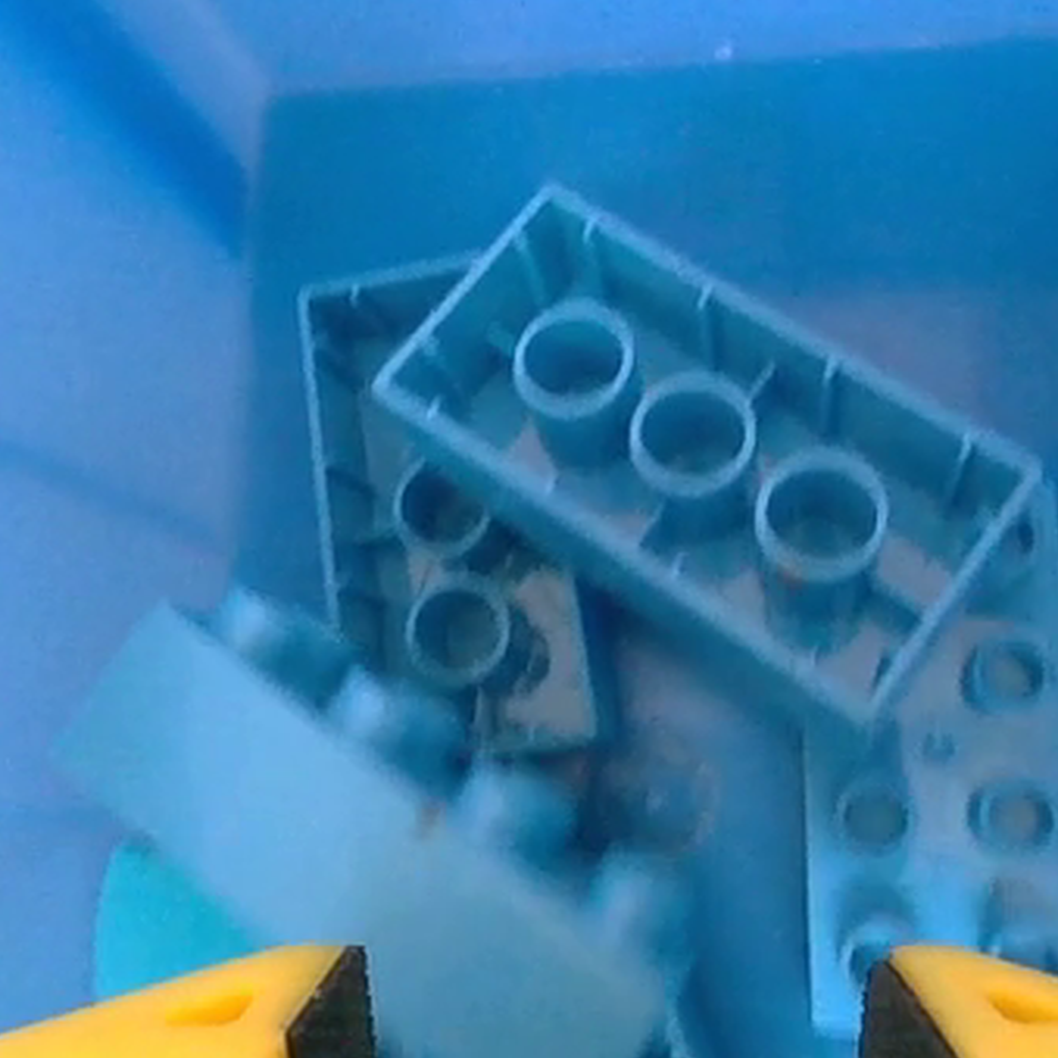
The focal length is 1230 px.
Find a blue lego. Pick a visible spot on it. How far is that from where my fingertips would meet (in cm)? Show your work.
Where the fingertips would meet: at (615, 1003), depth ≈ 9.4 cm
Blue lego: at (438, 591), depth ≈ 15.1 cm
Forward = object depth − fingertip depth = 15.1 − 9.4 = 5.7 cm
Right of the fingertips ≈ -2.1 cm
Down from the fingertips ≈ -3.0 cm
Straight-line distance = √(forward² + right² + down²) = √(5.7² + (-2.1)² + (-3.0)²) = 6.8 cm
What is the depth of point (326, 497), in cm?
15.5
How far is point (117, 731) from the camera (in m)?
0.119
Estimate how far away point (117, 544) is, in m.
0.150
